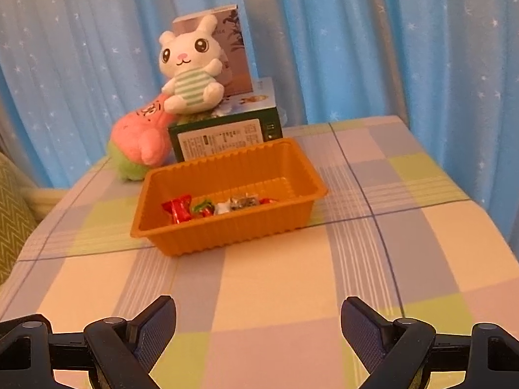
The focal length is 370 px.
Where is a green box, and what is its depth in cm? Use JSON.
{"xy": [244, 120], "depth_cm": 64.6}
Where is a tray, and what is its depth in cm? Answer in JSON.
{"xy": [277, 171], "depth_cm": 66.7}
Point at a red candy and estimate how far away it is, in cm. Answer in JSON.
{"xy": [179, 206], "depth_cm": 59.0}
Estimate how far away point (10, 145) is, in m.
1.370
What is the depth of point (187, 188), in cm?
66.4
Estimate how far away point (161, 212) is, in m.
0.607
